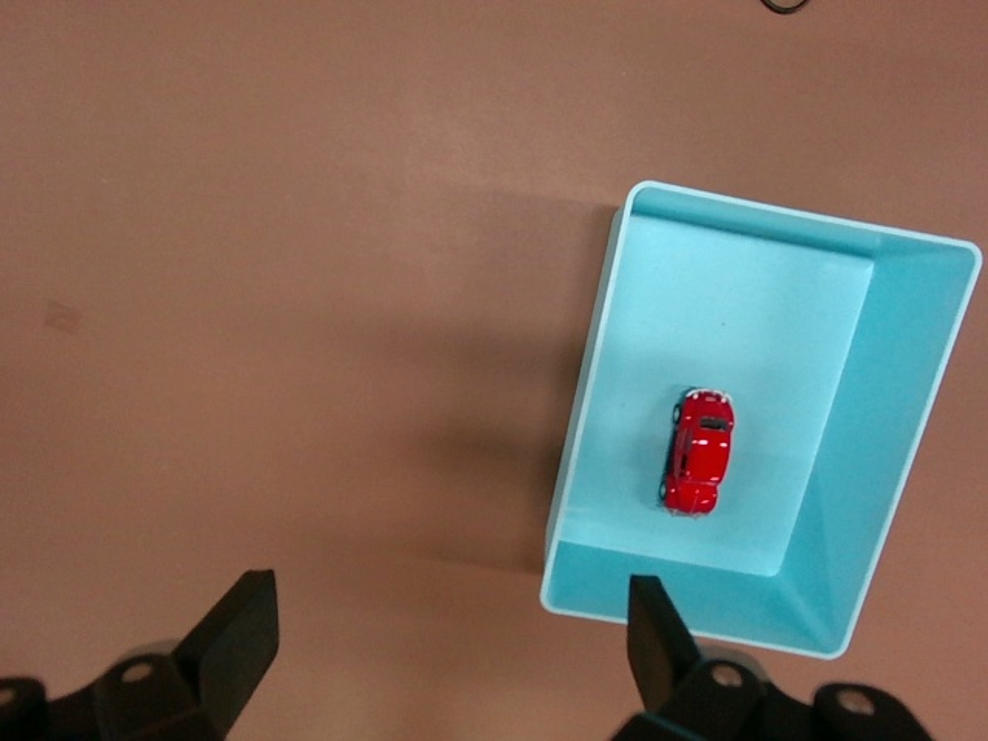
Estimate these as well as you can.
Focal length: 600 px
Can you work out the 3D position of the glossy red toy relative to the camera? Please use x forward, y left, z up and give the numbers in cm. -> (47.0, -16.3, -3.4)
